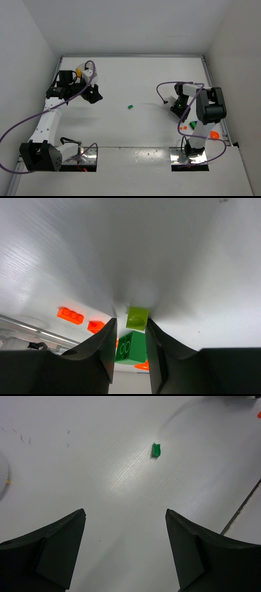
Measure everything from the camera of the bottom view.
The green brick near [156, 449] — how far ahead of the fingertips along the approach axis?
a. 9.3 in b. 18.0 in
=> a.
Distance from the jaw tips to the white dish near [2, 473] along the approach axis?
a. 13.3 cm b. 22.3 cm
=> a.
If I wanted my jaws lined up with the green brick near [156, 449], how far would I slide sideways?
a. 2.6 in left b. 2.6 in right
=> b.
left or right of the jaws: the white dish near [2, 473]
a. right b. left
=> b.
